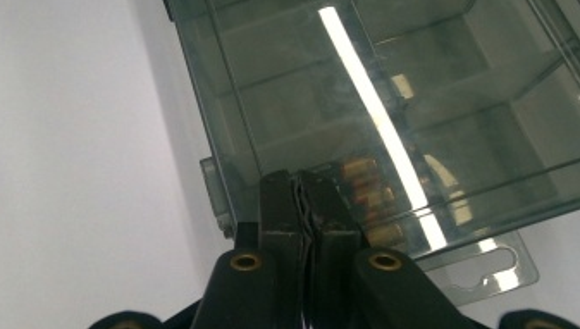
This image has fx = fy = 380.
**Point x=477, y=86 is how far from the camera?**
0.142 metres or so.

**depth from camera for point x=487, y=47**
I'd estimate 0.183 metres.

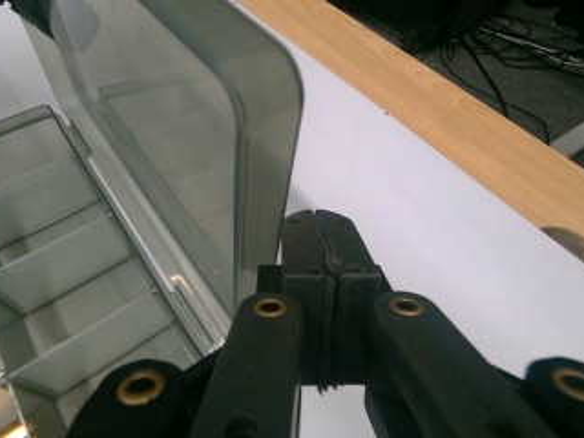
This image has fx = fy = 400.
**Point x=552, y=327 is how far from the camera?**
0.215 metres or so.

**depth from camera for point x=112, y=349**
I'd estimate 0.179 metres.

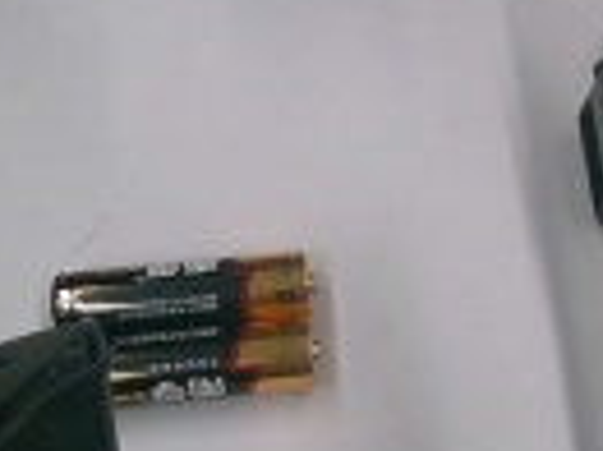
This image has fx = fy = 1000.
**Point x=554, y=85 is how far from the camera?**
0.228 metres or so.

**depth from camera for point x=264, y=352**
I'd estimate 0.194 metres.

